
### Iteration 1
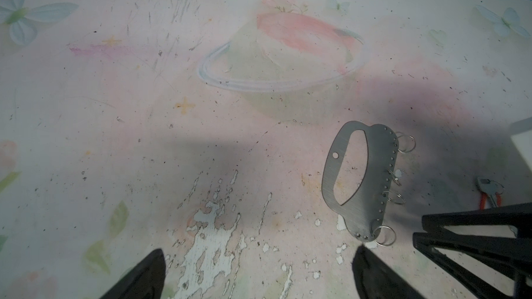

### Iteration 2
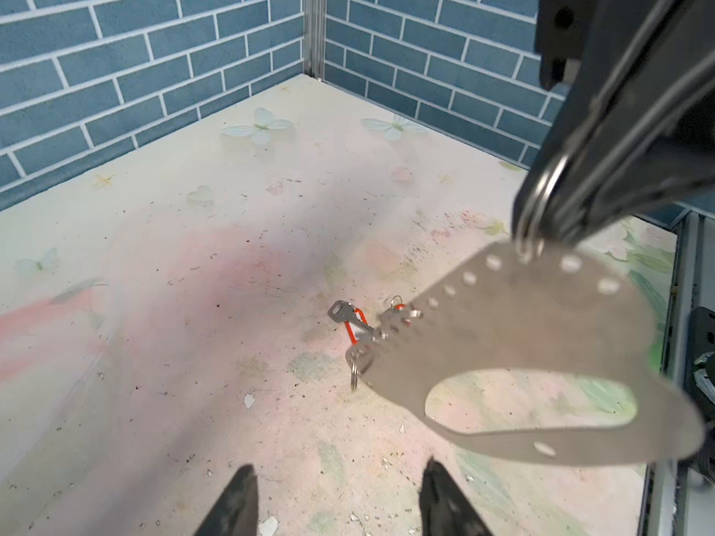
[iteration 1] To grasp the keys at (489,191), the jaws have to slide right.
